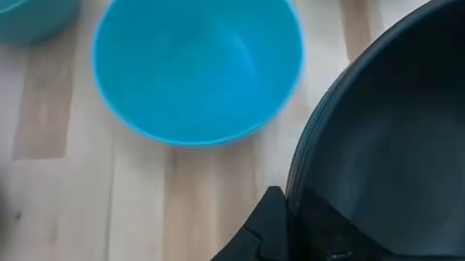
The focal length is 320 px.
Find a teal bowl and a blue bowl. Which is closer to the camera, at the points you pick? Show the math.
Teal bowl: at (17, 10), depth ≈ 23.3 cm
Blue bowl: at (198, 48), depth ≈ 29.1 cm
Compare the depths: 23.3 < 29.1
Answer: teal bowl
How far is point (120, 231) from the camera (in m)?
0.258
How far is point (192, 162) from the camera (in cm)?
27.5
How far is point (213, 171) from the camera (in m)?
0.274
